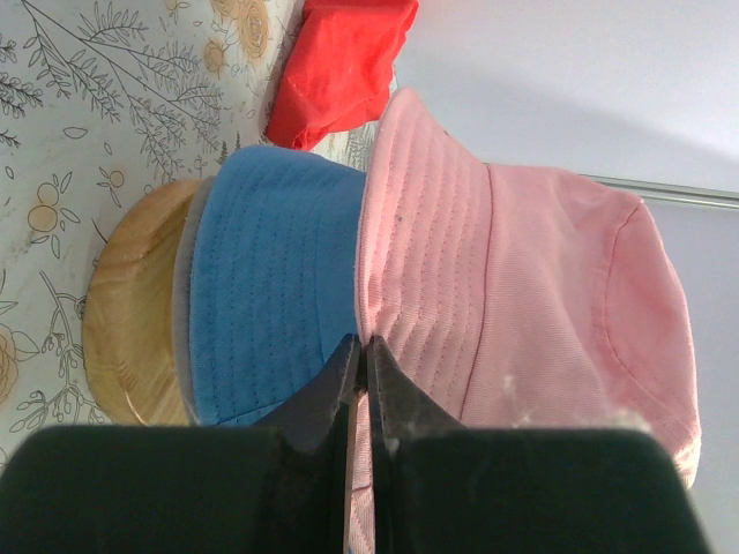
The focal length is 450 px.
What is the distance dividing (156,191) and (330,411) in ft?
0.66

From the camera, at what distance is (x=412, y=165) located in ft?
0.61

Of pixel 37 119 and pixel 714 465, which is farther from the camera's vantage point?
pixel 714 465

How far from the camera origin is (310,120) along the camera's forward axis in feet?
1.13

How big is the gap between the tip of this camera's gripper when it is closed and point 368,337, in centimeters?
1.1

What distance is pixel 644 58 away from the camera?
596 millimetres

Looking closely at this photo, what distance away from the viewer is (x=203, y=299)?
0.18 m

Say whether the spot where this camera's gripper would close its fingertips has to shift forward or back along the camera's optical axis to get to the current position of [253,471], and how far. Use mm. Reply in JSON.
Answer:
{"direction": "back", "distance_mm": 117}

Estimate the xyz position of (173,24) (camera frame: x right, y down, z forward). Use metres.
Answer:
(-0.104, -0.135, 0.232)

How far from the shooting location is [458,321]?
19.5 cm

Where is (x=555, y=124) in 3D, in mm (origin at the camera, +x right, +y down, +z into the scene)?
(332, -288, 809)

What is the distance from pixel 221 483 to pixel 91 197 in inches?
8.29

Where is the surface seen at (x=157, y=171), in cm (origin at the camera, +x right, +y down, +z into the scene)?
(-11.5, -6.0, 23.8)

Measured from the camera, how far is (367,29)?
41.3 centimetres

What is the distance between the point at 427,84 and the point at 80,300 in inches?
27.37

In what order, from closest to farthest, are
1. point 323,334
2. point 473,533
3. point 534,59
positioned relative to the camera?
point 473,533
point 323,334
point 534,59

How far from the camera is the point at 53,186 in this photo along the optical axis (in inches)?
7.13

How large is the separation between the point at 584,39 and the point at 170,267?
607 mm

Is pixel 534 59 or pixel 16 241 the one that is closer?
pixel 16 241

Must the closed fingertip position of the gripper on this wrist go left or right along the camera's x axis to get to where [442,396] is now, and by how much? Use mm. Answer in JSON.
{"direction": "right", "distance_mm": 32}

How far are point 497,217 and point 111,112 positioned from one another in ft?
0.62

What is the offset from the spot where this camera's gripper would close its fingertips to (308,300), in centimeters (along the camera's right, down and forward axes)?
(-2.1, -1.2, 2.7)

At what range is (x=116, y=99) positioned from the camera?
0.668 ft

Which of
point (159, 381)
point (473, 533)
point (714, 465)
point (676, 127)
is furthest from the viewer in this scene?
point (714, 465)

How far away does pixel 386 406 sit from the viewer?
0.09m

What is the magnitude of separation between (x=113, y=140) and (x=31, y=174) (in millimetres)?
45
